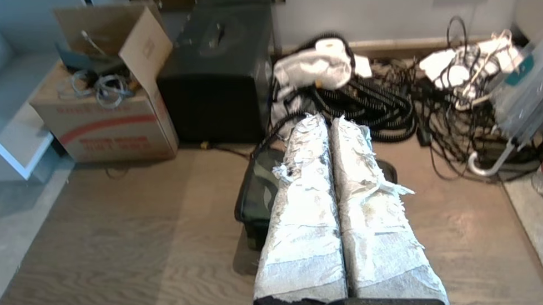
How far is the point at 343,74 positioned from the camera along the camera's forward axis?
1096mm

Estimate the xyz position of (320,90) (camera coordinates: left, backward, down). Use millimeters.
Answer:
(-152, -1091, -189)

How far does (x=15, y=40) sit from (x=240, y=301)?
3.902ft

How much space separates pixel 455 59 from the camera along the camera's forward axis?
1095 mm

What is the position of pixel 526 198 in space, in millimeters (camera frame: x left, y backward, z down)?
(-622, -826, 113)

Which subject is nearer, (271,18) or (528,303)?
(528,303)

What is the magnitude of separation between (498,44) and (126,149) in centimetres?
121.1

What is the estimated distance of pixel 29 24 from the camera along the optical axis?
48.51 inches

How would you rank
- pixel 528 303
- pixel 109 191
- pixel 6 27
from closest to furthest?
pixel 528 303
pixel 109 191
pixel 6 27

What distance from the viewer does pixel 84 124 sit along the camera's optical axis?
96.3cm

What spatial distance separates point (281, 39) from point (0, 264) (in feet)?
3.287

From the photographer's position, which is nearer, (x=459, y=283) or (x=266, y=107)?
(x=459, y=283)

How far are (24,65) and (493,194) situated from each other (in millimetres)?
1501

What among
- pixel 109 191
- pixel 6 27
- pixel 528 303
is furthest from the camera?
pixel 6 27

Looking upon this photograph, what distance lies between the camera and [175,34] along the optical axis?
3.945ft

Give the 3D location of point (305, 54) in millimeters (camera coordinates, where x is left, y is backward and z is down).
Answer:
(-108, -1125, -310)

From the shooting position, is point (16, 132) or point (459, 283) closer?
point (459, 283)

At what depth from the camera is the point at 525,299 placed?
0.684 m

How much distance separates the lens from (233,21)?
1061 mm

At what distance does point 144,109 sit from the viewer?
91.1 centimetres

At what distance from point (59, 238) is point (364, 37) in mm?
1082

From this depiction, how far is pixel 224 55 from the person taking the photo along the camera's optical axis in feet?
3.080

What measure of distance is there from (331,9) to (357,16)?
9.0 cm
